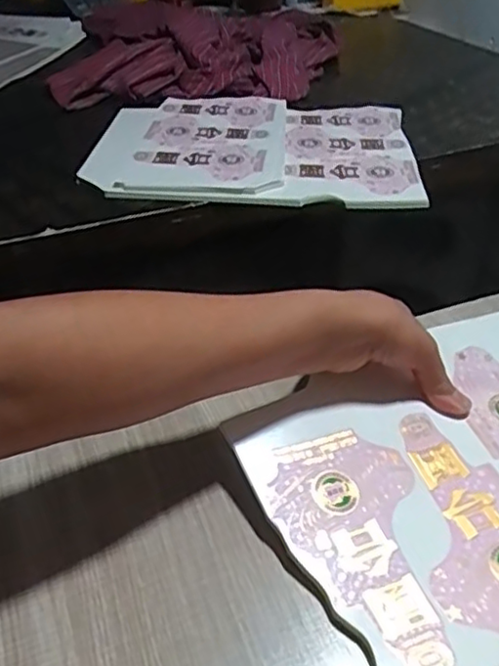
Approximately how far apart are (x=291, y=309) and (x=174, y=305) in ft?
0.254

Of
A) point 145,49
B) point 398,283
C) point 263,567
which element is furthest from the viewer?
point 398,283

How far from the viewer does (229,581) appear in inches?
14.55

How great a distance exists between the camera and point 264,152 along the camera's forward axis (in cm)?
71.6

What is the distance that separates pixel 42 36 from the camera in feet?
4.098

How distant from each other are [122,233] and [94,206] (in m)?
0.041

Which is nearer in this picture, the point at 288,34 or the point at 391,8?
the point at 288,34

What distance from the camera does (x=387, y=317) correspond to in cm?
41.4

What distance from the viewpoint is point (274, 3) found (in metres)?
1.367

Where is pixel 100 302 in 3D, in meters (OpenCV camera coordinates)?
(-0.077, -0.016, 0.325)

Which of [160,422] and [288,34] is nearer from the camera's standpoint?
[160,422]

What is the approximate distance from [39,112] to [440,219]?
2.130 ft

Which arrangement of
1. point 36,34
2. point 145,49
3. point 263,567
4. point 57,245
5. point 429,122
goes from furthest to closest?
point 36,34, point 145,49, point 429,122, point 57,245, point 263,567

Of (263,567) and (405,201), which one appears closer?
(263,567)

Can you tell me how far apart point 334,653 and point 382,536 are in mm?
73

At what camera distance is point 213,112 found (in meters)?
0.815

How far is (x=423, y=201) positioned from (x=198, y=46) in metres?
0.480

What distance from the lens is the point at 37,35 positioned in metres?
1.239

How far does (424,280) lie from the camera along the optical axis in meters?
1.111

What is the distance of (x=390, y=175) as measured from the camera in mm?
684

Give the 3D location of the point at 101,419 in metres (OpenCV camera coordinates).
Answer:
(-0.076, 0.044, 0.325)

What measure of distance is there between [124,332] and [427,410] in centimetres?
23.4

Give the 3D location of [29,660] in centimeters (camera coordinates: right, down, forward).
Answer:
(-11.5, 17.1, 33.6)
